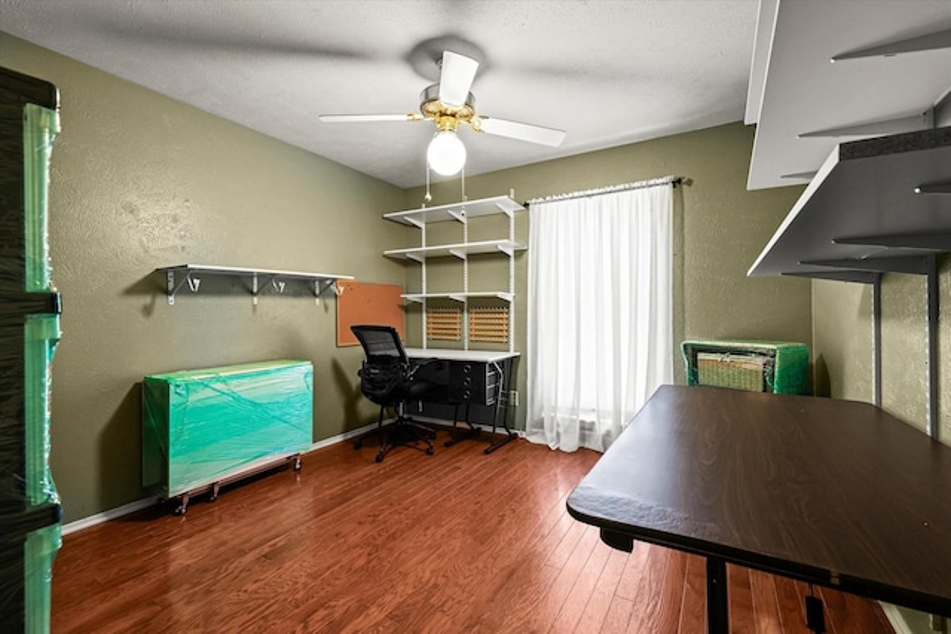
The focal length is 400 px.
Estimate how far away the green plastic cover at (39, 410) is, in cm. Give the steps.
Edge pixels: (41, 315), (41, 502)
Physical span ≈ 32.8 cm
Apparent span = 502 - 315 = 187 px
Depth = focal length * physical span / apparent span = 400 * 32.8 / 187 = 70.2 cm
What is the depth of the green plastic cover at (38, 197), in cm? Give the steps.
Edge pixels: (41, 107), (33, 291)
Physical span ≈ 32.4 cm
Apparent span = sqrt((41 - 33)^2 + (291 - 107)^2) = 184 px
Depth = focal length * physical span / apparent span = 400 * 32.4 / 184 = 70.4 cm
